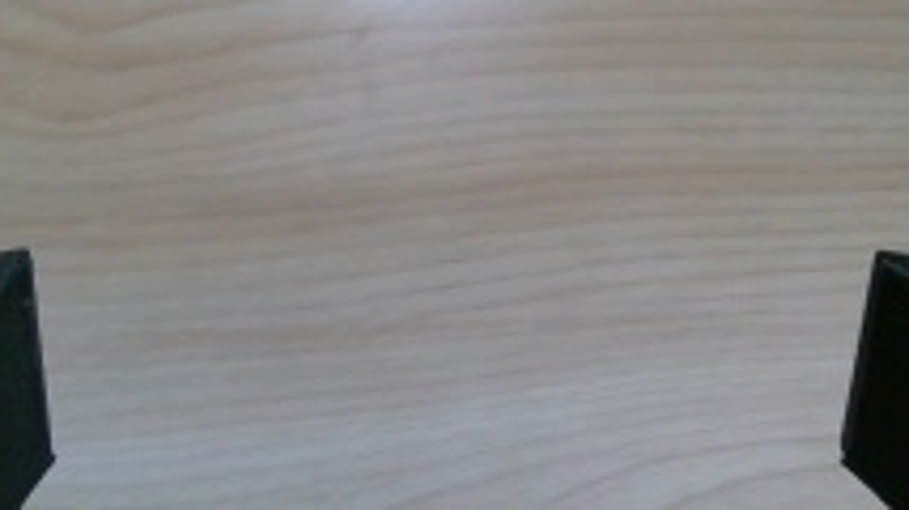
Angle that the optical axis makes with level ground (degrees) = 54 degrees
